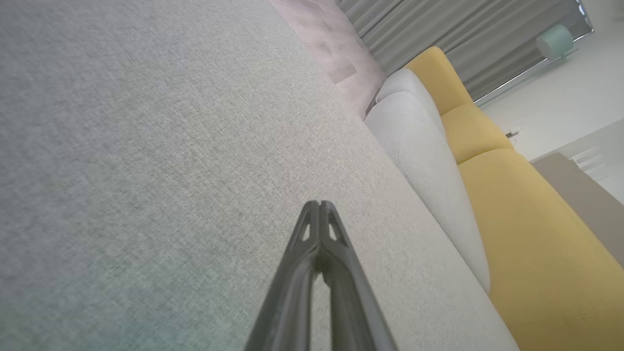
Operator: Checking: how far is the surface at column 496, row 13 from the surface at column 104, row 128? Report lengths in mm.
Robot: It comes to 3846 mm.
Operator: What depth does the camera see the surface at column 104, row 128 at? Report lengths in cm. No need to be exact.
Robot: Roughly 12 cm from the viewpoint.
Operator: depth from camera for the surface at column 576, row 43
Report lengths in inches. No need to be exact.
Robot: Maybe 102 in.
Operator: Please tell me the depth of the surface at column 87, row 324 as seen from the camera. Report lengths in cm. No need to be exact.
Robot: 9 cm from the camera.
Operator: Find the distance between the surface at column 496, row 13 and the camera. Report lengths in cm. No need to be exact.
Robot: 274 cm.
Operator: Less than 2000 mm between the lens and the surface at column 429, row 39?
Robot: no
